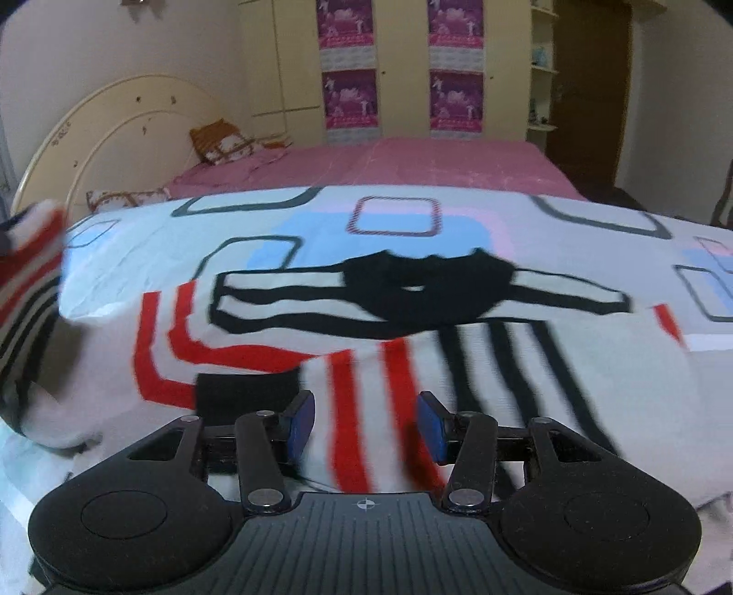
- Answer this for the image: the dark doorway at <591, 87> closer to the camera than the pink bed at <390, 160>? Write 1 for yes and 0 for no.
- 0
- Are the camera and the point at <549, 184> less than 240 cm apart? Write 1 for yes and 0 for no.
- 1
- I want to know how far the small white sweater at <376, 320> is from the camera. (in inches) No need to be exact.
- It's about 10 in away.
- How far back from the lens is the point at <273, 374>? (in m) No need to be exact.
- 0.21 m from the camera.
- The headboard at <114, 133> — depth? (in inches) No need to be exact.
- The headboard at <114, 133> sits about 38 in away.
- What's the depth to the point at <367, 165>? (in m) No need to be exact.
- I'd estimate 1.35 m.
